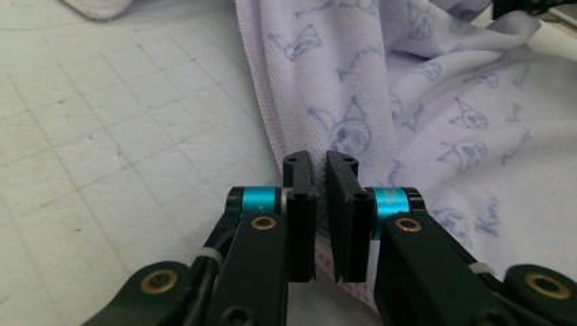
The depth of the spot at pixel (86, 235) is 4.0 inches.
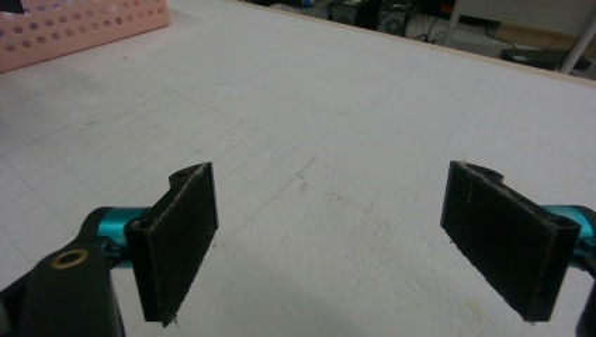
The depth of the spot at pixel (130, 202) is 7.7 inches.
